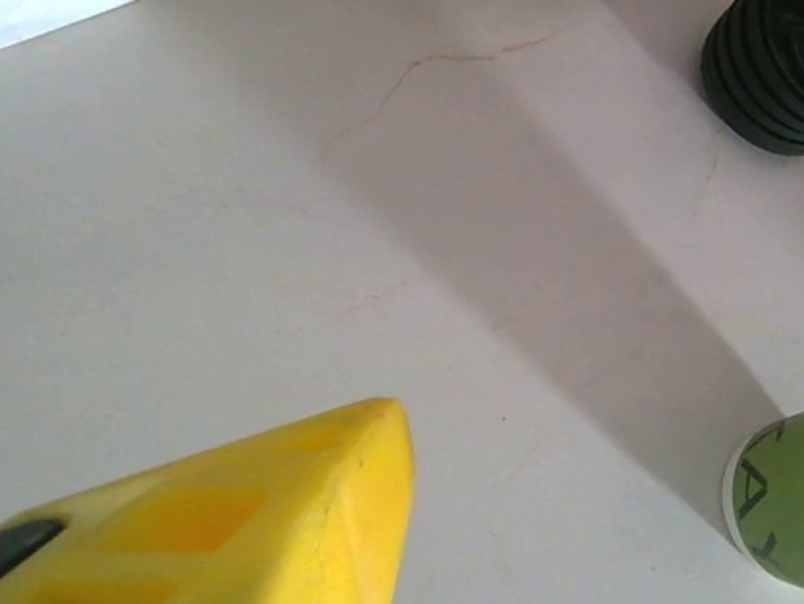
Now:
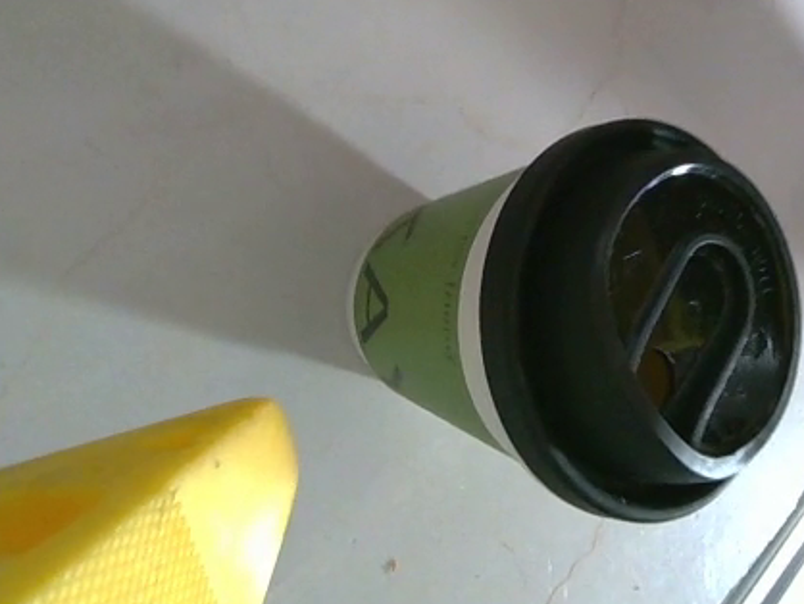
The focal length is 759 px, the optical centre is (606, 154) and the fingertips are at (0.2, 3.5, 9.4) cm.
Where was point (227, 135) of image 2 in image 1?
[676, 332]
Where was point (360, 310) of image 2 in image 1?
[739, 491]
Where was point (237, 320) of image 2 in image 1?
[656, 458]
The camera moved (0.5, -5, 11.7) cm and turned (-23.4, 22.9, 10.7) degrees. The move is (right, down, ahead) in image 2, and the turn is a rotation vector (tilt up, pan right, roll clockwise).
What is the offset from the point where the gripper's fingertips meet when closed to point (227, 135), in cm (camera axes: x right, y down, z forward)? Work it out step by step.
Same point in image 1: (676, 332)
Lens distortion: small
Without the rotation = (676, 332) rotated by (23.4, -22.9, -10.7) degrees = (366, 29)
Shift in x = 366 − 227 = 139 px
Pixels from centre = 366 − 606 = -240 px
Depth = (focal length × move right − pixels from centre × move ahead) / shift = (759 × 0.5 − (-240) × 11.7) / 139 = (379.5 − (-2808)) / 139 = 3187.5 / 139 = 22.9 cm
Right of the camera = (x − centre x) × depth / focal length = (227 − 606) × 22.9 / 759 = -11.4 cm
Down from the camera = (y − centre y) × depth / focal length = (135 − 154) × 22.9 / 759 = -0.6 cm
Offset = (right, down, depth) − fingertips = (-11.4, -0.6, 22.9) − (0.2, 3.5, 9.4) = (-11.6, -4.1, 13.5) cm
If I closed now, would that point be between the fingertips? no
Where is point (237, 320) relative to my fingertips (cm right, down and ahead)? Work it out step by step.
Same point in image 1: (656, 458)
Lens distortion: small
Without the rotation = (656, 458) rotated by (23.4, -22.9, -10.7) degrees = (375, 151)
Shift in y = 151 − 320 = -169 px
Pixels from centre = 151 − 154 = -3 px
Depth = (focal length × move down − pixels from centre × move ahead) / shift = (759 × (-5) − (-3) × 11.7) / (-169) = (-3795 − (-35.1)) / (-169) = -3759.9 / (-169) = 22.2 cm
Right of the camera = (x − centre x) × depth / focal length = (237 − 606) × 22.2 / 759 = -10.8 cm
Down from the camera = (y − centre y) × depth / focal length = (320 − 154) × 22.2 / 759 = 4.9 cm
Offset = (right, down, depth) − fingertips = (-10.8, 4.9, 22.2) − (0.2, 3.5, 9.4) = (-11.0, 1.4, 12.8) cm
If I closed now, would that point be between the fingertips? no
